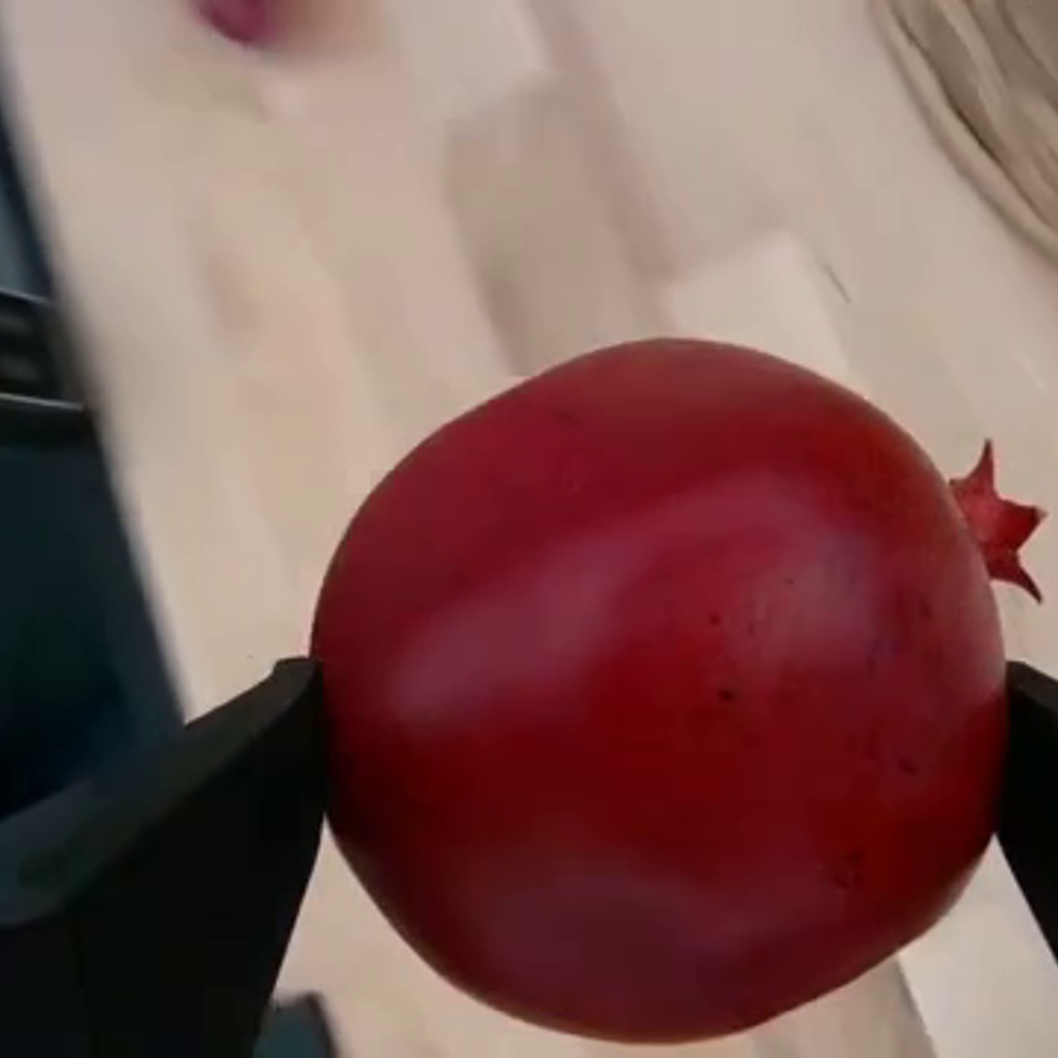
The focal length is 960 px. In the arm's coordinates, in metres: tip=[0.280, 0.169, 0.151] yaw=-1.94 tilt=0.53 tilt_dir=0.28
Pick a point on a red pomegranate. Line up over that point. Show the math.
Red pomegranate: at (653, 692)
Going straight down, the gripper lands at: (667, 699)
Error right in the picture ≈ 0.006 m
Error up in the picture ≈ 0.004 m
Picture right, in the arm's axes = (cos(yaw), sin(yaw)) = (cos(-1.94), sin(-1.94)) = (-0.361, -0.933)
Picture up, in the arm's axes = (-sin(yaw), cos(yaw)) = (0.933, -0.361)
Move = error right × picture right + error up × picture up = 0.006 × (-0.361, -0.933) + 0.004 × (0.933, -0.361) = (0.002, -0.007) m
Goal = tip + move = (0.280, 0.169) + (0.002, -0.007) = (0.282, 0.162) m
Distance to move = √(0.002² + (-0.007)²) = 0.007 m
Already lined up (within 0.02 m)? 0.007 < 0.02, so yes
